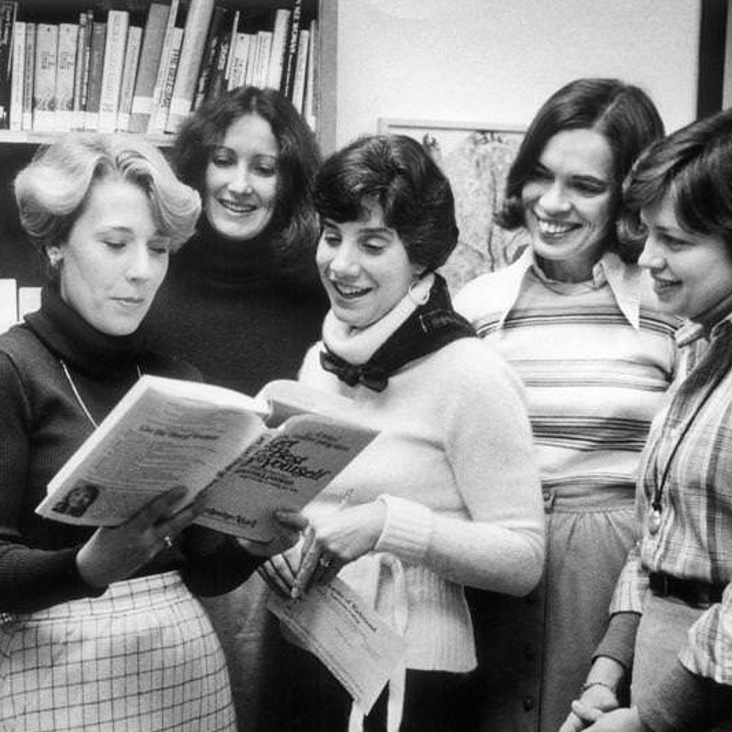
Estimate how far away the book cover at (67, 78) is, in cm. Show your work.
Edges: (68, 23), (61, 132)
Actual size ≈ 24.2 cm
Size in pixels = sqrt((68 - 61)^2 + (132 - 23)^2) = 109 px
Focal length ≈ 1220 px
Distance from the camera = focal length * actual size / size in pixels = 1220 * 24.2 / 109 = 270.9 cm
